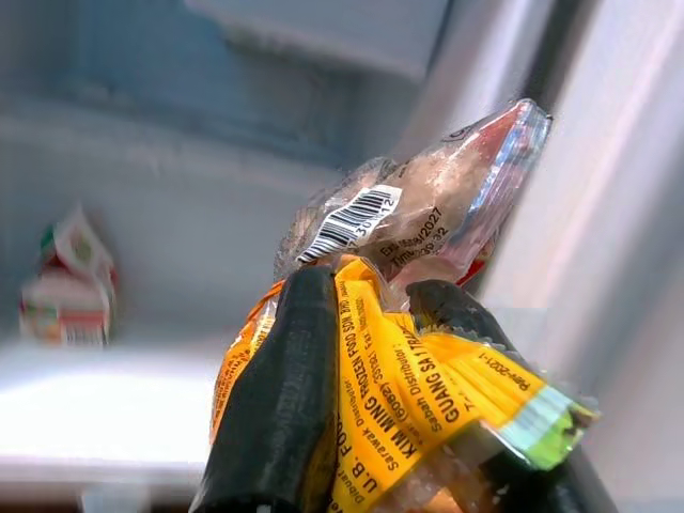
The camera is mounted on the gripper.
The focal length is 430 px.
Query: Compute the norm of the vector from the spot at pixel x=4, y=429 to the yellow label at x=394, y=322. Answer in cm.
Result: 30.4 cm
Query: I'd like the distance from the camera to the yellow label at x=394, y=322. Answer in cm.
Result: 7.2 cm
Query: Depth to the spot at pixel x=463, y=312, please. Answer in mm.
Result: 77 mm
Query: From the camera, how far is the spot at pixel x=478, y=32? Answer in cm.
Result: 24.6 cm
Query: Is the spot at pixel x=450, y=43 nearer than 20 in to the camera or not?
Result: yes
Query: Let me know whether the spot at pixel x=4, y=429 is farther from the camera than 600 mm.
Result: no
